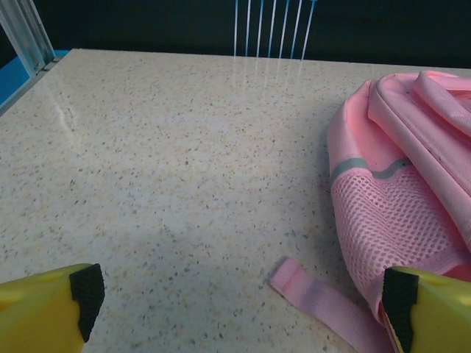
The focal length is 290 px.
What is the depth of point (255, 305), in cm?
18.7
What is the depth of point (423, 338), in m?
0.073
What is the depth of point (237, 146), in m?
0.298
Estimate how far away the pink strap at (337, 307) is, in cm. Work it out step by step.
True size ≈ 2.3 cm
Edges: (326, 324), (346, 297)
Apparent size = √((346 − 326)² + (324 − 297)²) = 34 px
Depth = focal length × true size ÷ apparent size = 290 × 2.3 ÷ 34 = 19.6 cm
